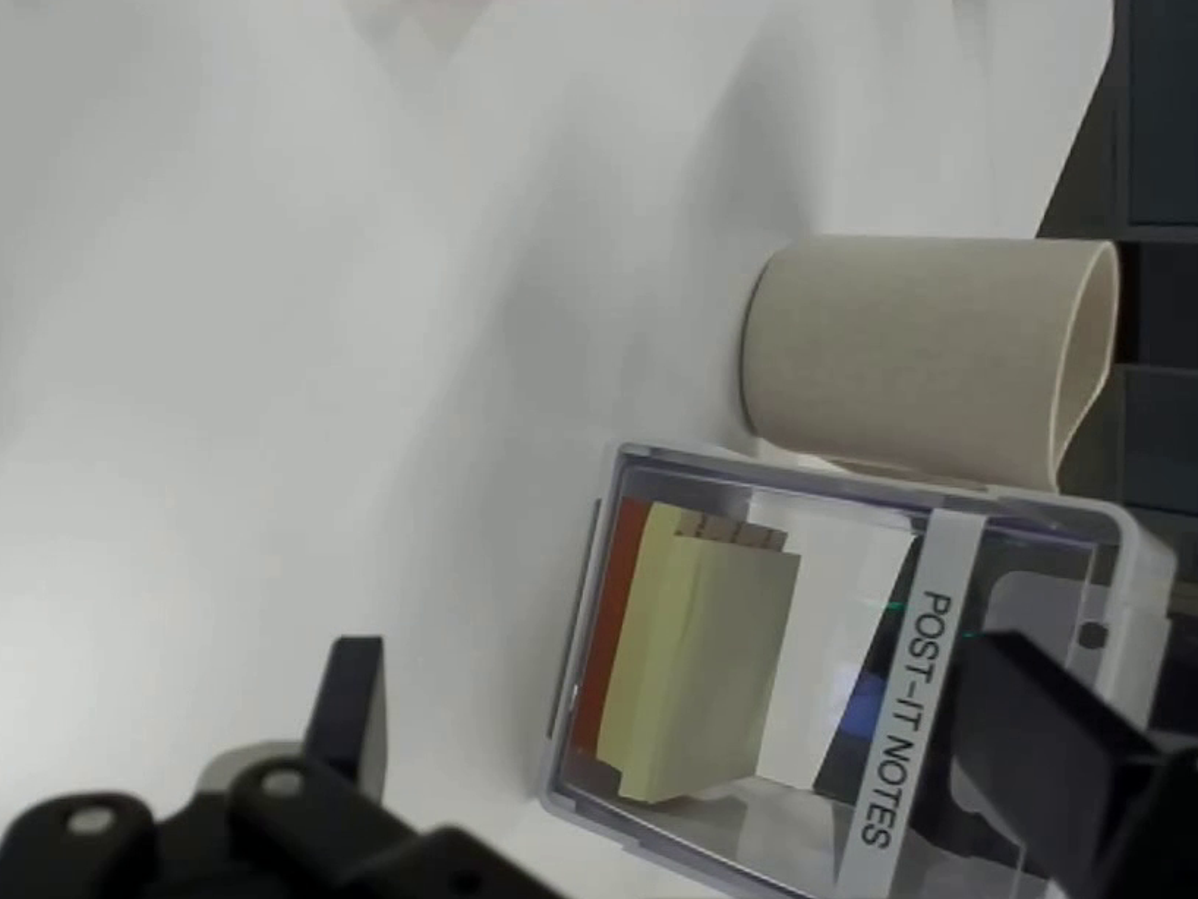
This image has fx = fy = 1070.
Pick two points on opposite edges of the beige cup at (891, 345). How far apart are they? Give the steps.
Physical size ≈ 12.7 cm
Edges: (743, 329), (1107, 369)
Size in the image = √((1107 - 743)² + (369 - 329)²) = 366 px
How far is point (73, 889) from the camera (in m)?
0.097
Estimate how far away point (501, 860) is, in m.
0.095
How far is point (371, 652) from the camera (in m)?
0.149
